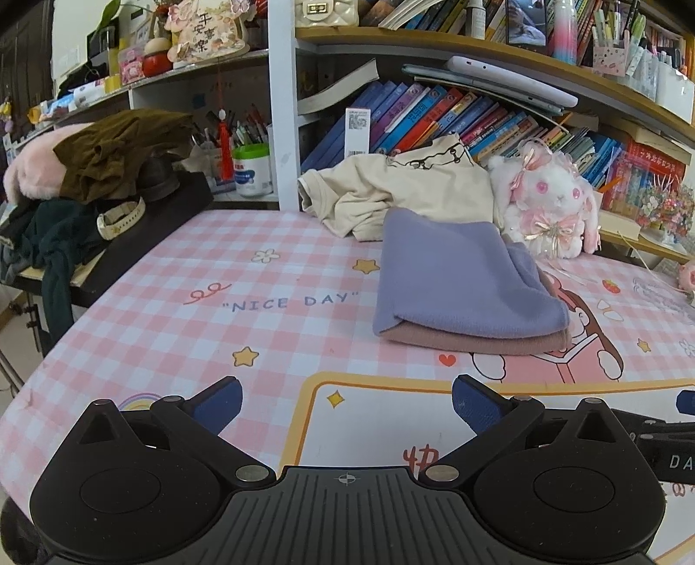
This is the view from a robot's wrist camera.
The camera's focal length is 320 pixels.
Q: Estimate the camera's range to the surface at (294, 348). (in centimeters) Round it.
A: Around 30 cm
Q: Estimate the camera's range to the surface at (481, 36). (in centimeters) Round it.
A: Around 36 cm
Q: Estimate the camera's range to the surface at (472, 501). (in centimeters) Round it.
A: Around 5 cm
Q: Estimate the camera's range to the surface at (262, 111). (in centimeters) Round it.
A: Around 67 cm
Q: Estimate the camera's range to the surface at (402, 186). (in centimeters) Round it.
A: Around 48 cm
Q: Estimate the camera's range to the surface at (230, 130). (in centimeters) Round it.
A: Around 67 cm
